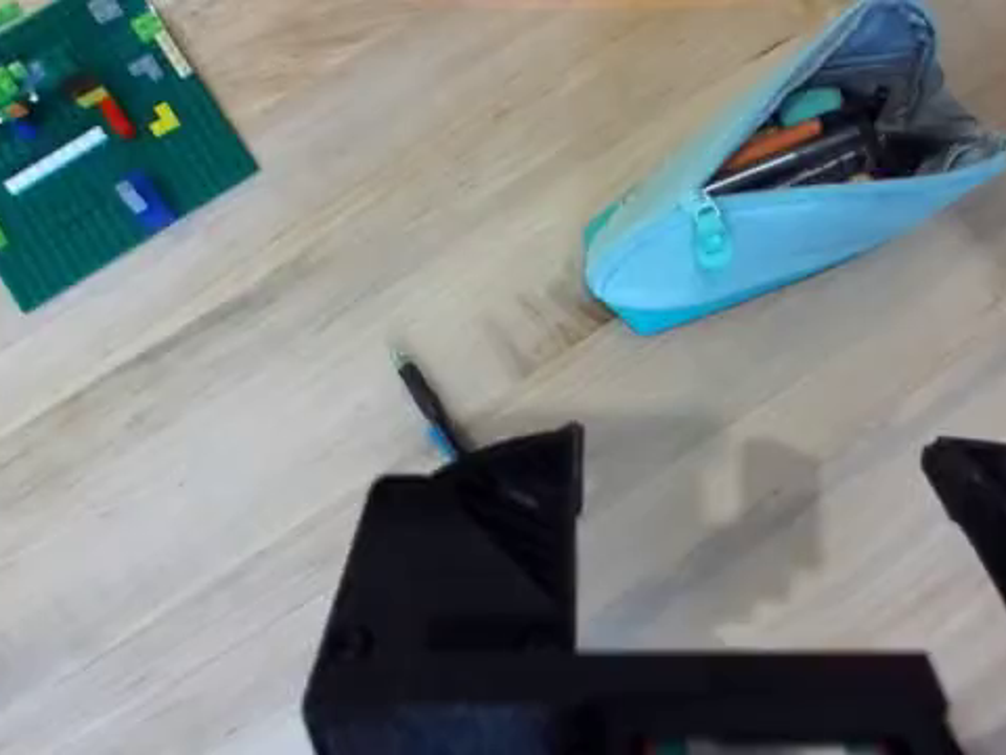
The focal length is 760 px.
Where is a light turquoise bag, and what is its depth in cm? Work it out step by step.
Pixel: (688, 250)
Endpoints: (602, 300), (943, 77)
Size in the image = √((943 − 602)² + (300 − 77)²) = 407 px
Physical size ≈ 23.0 cm
Distance from the camera = focal length × physical size / size in the image = 760 × 23.0 / 407 = 42.9 cm
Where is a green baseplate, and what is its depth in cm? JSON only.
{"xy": [70, 223], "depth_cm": 45.7}
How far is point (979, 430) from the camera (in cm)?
46.0
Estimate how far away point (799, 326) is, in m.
0.464
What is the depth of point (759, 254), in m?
0.404
